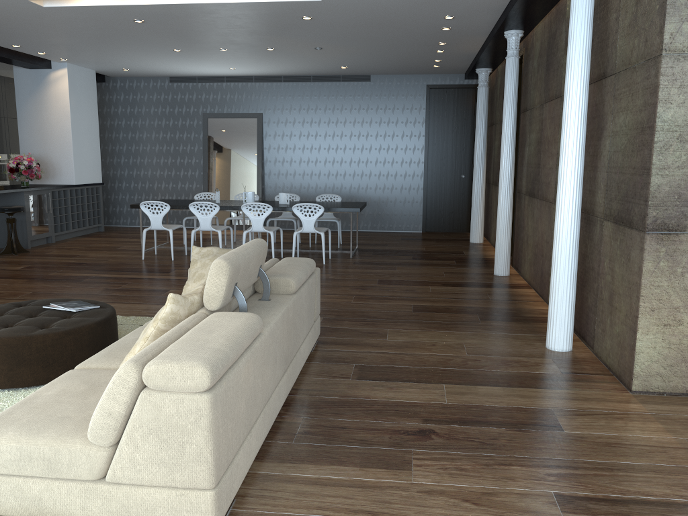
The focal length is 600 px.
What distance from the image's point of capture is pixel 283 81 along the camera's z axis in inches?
454

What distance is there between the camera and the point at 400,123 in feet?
37.5

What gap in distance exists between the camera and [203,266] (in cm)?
441

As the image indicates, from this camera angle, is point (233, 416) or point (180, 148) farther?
point (180, 148)

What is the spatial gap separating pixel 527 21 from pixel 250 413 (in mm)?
5527

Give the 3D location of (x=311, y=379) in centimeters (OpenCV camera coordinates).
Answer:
(-21, 79, 386)

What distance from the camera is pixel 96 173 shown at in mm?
11144

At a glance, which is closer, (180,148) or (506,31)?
(506,31)

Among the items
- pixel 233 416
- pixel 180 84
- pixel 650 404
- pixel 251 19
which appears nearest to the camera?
pixel 233 416

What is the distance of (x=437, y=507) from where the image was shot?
2.46m

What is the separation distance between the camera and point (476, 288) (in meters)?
6.64

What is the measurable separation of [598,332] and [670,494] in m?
1.87

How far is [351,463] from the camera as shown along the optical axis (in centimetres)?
280

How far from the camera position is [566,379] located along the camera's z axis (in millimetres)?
3907

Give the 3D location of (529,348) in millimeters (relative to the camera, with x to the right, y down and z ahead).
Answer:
(1412, 689, 4545)

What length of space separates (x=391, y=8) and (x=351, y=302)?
3143 mm

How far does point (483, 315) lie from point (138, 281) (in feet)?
12.9

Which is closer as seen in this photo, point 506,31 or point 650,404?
point 650,404

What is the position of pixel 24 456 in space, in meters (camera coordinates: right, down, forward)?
(-1.19, 0.74, 2.23)

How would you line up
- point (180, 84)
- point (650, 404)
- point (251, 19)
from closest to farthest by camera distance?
point (650, 404) < point (251, 19) < point (180, 84)

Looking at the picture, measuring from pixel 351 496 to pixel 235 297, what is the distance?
43.4 inches

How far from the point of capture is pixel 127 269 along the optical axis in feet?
25.1

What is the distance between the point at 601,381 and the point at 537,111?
368cm
